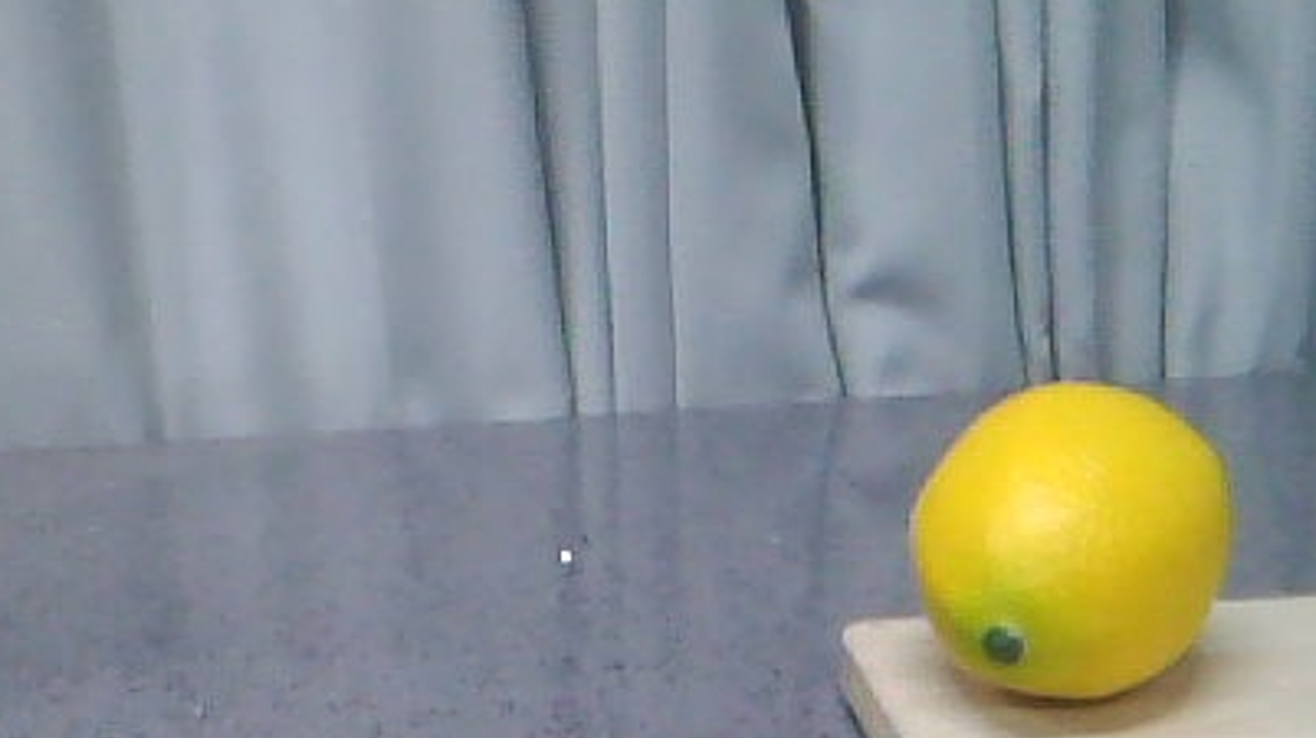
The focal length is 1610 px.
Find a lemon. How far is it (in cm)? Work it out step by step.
Pixel: (1071, 539)
Endpoints: (913, 541), (1232, 541)
Span in the image = 1232 - 913 = 319 px
Physical span ≈ 6.7 cm
Depth = focal length × physical span / span in the image = 1610 × 6.7 / 319 = 33.8 cm
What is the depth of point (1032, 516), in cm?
34.4
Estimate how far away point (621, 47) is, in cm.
68.5
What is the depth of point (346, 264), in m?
0.722
